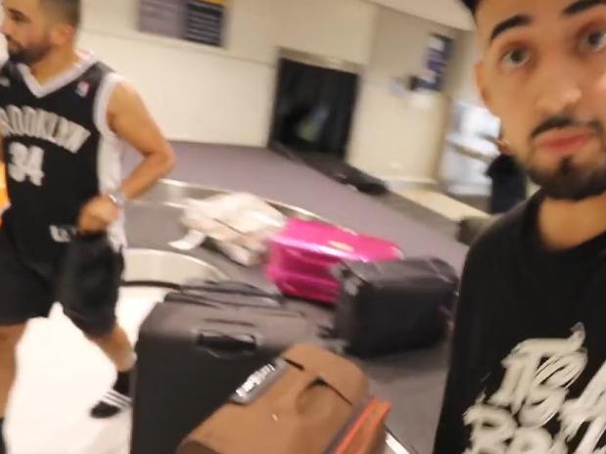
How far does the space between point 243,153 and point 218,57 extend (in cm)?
79

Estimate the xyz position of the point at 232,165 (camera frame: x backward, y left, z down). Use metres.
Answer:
(-5.09, 0.51, -0.44)

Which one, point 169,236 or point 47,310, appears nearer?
point 47,310

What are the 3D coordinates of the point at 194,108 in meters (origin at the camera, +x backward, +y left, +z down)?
(-5.65, 0.86, -0.95)

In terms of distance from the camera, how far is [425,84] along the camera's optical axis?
743 centimetres

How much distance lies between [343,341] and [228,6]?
3.86 metres

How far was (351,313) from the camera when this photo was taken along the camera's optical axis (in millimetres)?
2449

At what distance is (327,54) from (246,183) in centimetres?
228

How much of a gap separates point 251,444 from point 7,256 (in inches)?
43.2

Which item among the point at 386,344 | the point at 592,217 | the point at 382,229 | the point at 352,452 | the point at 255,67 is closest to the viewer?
the point at 592,217

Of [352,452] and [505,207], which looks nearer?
[352,452]

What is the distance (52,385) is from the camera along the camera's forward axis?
236 cm

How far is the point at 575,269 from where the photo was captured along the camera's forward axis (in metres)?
0.78

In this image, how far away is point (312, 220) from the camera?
4.08m

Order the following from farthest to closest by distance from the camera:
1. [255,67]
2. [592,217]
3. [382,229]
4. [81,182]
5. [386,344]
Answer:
[255,67] > [382,229] > [386,344] > [81,182] > [592,217]

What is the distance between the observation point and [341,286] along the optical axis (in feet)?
8.36

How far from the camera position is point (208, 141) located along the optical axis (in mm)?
5861

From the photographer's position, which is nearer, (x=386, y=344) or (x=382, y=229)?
(x=386, y=344)

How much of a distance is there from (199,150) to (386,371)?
133 inches

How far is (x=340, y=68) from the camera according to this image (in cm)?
663

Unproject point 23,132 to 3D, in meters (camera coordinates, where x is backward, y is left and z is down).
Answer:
(-1.85, 0.73, -0.25)

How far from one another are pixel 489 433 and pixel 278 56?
548 centimetres

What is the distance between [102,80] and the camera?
185cm
